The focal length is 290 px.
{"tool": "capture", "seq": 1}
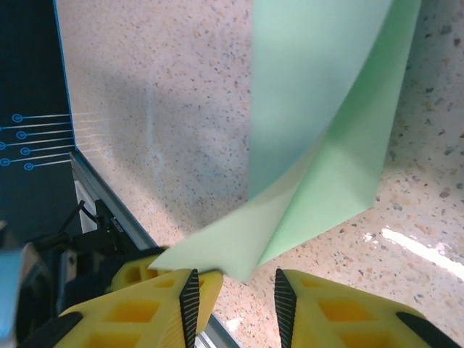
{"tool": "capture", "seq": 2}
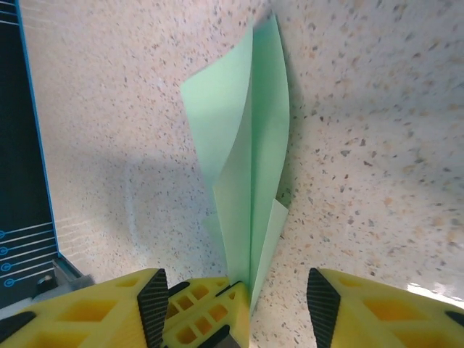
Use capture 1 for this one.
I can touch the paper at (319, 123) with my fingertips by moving 4.2 cm to the right, 3.3 cm up and 7.2 cm forward.
